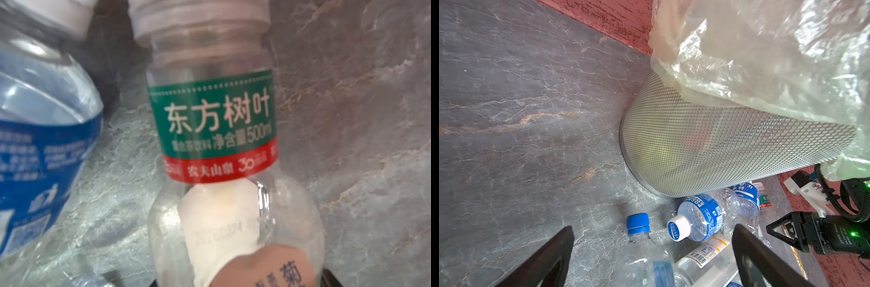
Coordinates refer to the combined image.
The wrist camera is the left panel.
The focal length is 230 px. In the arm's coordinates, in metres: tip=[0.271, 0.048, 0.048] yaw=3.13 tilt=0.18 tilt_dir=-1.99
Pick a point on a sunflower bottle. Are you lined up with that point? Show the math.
Sunflower bottle: pixel (219, 123)
Going straight down, the gripper lands at: (239, 284)
Gap right in the image ≈ -0.007 m
Gap up in the image ≈ 0.064 m
Image right, in the arm's axes = (cos(yaw), sin(yaw)) = (cos(3.13), sin(3.13)) = (-1.000, 0.012)
Image up, in the arm's axes = (-sin(yaw), cos(yaw)) = (-0.012, -1.000)
Move = gap right × image right + gap up × image up = -0.007 × (-1.000, 0.012) + 0.064 × (-0.012, -1.000) = (0.006, -0.064) m
New position = tip + move = (0.271, 0.048) + (0.006, -0.064) = (0.277, -0.016) m
Distance to move = √(0.006² + (-0.064)²) = 0.064 m
Lined up (within 0.02 m)? 0.064 ≥ 0.02, so no
